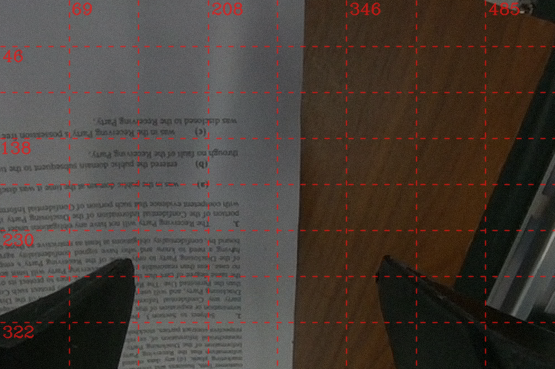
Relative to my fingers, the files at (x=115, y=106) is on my left.
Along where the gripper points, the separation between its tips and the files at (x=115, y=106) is 61 millimetres.
